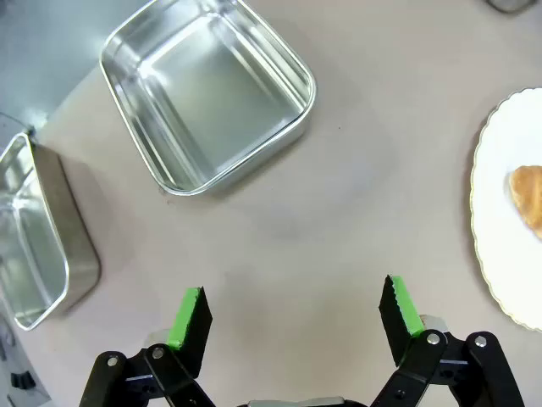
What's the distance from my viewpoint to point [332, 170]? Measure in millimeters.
approx. 237 mm
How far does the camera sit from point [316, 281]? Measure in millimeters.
approx. 232 mm
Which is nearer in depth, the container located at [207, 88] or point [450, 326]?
point [450, 326]
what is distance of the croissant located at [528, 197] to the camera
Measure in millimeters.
approx. 182 mm
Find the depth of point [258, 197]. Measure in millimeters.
approx. 245 mm
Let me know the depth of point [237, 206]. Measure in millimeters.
approx. 248 mm
